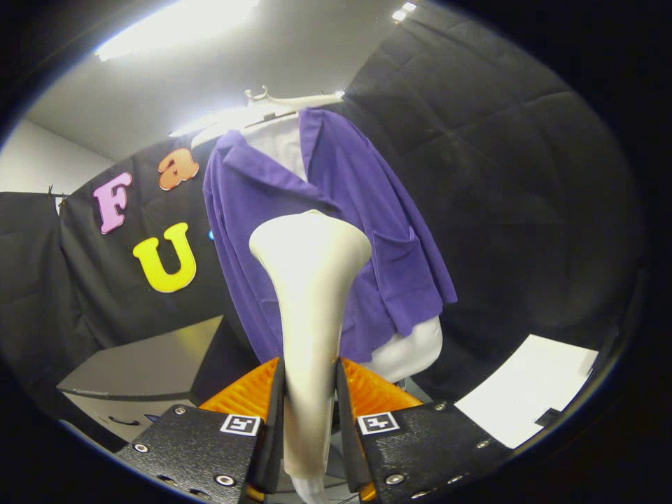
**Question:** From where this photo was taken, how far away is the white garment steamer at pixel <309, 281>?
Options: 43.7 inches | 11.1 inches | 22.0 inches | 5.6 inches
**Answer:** 5.6 inches

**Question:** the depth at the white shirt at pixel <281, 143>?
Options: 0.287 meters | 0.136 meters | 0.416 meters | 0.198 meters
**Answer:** 0.416 meters

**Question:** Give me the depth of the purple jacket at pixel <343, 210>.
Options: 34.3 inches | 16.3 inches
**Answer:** 16.3 inches

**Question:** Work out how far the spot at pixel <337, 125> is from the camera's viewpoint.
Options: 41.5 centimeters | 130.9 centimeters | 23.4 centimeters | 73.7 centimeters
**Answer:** 41.5 centimeters

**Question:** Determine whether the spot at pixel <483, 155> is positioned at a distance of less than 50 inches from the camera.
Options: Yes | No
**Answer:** Yes

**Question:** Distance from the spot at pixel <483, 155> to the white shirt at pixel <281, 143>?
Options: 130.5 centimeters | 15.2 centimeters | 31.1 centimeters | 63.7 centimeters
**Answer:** 63.7 centimeters

